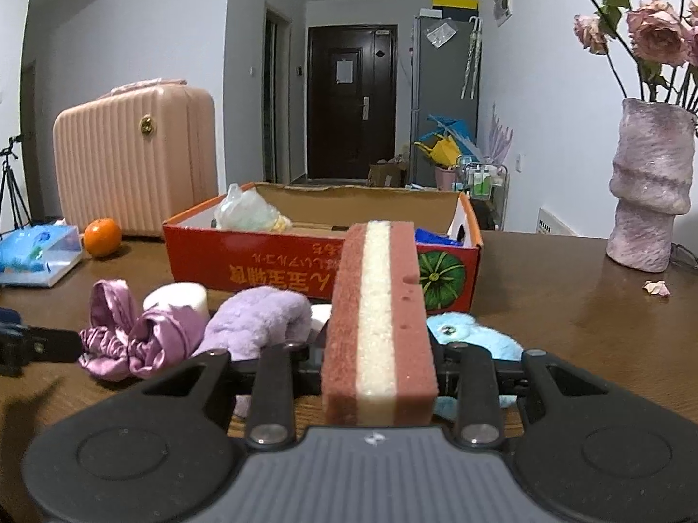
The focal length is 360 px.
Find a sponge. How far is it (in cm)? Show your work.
Pixel: (379, 320)
Edge pixels: (328, 323), (425, 323)
Apparent span = 425 − 328 = 97 px
Actual span ≈ 2.9 cm
Distance from the camera = focal length × actual span ÷ apparent span = 360 × 2.9 ÷ 97 = 10.8 cm
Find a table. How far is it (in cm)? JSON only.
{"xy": [593, 330], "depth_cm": 29.8}
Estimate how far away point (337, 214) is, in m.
0.553
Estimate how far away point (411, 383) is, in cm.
8.7
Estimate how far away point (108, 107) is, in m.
0.414
